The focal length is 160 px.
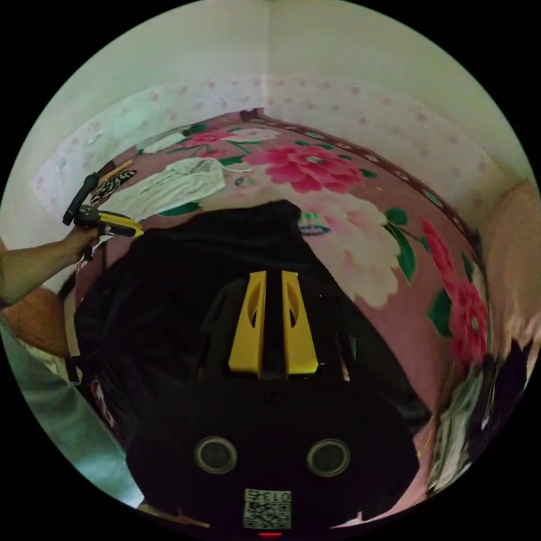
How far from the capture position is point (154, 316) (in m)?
0.276

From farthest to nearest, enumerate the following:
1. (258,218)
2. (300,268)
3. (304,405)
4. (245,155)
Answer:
(245,155) → (258,218) → (300,268) → (304,405)

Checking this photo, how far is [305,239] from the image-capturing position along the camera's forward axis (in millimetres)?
409

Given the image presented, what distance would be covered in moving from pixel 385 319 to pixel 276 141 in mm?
1216

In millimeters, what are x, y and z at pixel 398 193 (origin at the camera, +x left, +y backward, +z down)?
(-704, -636, -455)

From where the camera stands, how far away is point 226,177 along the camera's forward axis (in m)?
0.567

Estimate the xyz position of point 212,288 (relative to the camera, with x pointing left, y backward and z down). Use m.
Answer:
(0.125, -0.318, 0.029)

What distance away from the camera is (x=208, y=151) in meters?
0.761

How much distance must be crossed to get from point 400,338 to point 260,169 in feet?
2.556

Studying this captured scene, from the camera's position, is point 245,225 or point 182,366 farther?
point 245,225

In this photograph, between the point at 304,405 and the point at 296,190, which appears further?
the point at 296,190

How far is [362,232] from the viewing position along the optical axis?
438 mm

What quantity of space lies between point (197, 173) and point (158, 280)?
1.620 ft

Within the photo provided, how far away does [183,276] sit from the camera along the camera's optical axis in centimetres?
32.8

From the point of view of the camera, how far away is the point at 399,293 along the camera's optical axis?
1.110 ft

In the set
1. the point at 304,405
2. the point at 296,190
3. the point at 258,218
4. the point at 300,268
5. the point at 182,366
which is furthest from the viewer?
the point at 296,190

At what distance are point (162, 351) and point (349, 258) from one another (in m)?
0.483

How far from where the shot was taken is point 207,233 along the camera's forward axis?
1.283ft

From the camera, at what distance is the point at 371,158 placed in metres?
0.887

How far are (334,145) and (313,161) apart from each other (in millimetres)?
539

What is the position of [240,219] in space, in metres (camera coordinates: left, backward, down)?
(0.089, -0.419, -0.155)

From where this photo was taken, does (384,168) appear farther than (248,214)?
Yes

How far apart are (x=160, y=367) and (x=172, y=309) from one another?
0.401 ft
